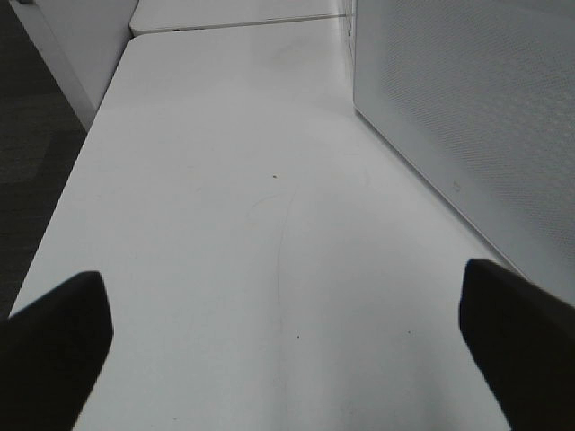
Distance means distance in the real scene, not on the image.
The direct distance between point (30, 190) and point (305, 404) works out to 146 cm.
By my estimate, point (364, 382) is 34 cm from the camera.
Point (356, 325) sits 37 cm from the camera.
Between point (526, 254) and point (30, 190), the one lying at greater depth is point (30, 190).
In terms of distance to the camera, between point (222, 388) and point (518, 83) the larger belongs to point (222, 388).
Seen from the camera, point (305, 404) lies at a depth of 34 cm.
In the real scene, point (518, 83) and point (356, 325) are separated by 22 cm, point to point.
